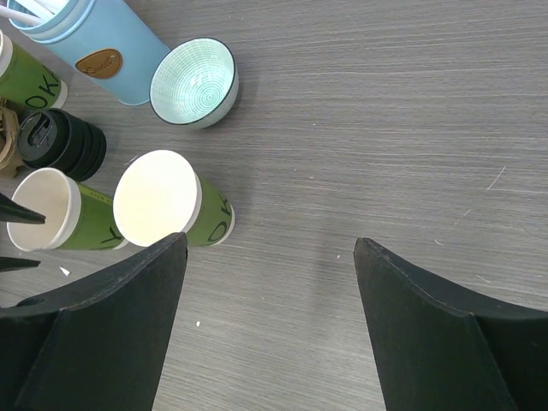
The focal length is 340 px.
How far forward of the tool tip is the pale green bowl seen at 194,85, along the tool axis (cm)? About 30.8 cm
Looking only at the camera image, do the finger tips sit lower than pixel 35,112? Yes
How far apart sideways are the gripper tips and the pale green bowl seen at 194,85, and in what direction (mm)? Left 101 mm
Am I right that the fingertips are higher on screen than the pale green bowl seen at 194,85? No
